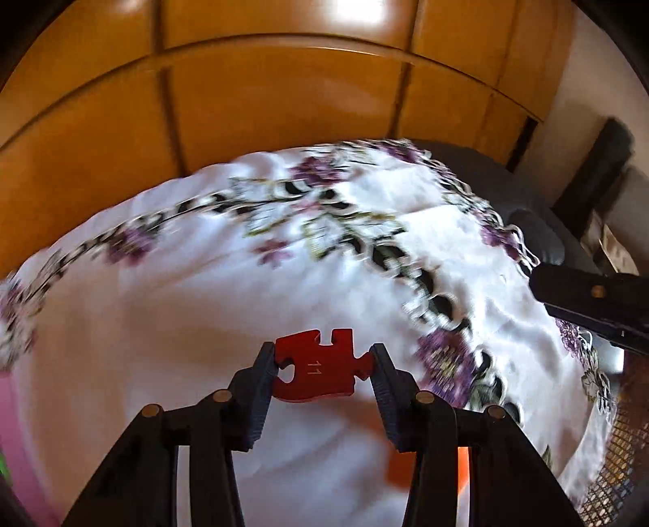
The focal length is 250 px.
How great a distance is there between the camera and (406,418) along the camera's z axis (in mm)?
69

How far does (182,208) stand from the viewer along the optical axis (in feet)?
0.69

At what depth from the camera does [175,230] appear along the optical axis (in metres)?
0.19

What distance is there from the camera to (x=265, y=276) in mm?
177

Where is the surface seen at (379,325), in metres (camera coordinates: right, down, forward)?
(0.038, 0.028, 0.164)

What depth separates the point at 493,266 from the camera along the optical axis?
20.6cm

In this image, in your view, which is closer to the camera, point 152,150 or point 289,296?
point 289,296

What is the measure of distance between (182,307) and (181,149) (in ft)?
0.80

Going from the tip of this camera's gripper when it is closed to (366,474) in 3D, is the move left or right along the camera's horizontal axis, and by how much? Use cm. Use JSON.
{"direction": "right", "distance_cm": 2.4}

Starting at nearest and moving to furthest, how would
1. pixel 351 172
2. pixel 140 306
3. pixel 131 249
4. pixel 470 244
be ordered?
1. pixel 140 306
2. pixel 131 249
3. pixel 470 244
4. pixel 351 172

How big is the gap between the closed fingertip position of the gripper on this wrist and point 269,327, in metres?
0.04

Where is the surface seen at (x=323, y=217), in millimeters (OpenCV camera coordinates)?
(1, -59, 218)

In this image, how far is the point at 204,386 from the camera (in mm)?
126

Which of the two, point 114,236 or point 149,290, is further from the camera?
point 114,236

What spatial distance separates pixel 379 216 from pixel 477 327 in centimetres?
13.3

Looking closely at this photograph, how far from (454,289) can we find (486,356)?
0.198ft

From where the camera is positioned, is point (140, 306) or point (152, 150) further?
point (152, 150)

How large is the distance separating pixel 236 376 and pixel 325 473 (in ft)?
0.25

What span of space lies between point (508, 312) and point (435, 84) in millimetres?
471

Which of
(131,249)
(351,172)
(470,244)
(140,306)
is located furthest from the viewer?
(351,172)

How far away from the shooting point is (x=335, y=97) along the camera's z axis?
1.012 feet

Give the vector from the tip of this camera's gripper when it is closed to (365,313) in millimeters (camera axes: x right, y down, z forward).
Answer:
(30, -14, 38)

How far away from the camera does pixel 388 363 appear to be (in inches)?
3.89

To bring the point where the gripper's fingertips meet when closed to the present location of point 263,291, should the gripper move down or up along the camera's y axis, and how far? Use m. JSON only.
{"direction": "up", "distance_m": 0.029}

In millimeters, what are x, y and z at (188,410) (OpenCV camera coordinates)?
(-47, 44, 69)

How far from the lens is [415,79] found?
12.81 inches

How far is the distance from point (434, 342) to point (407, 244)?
0.09 m
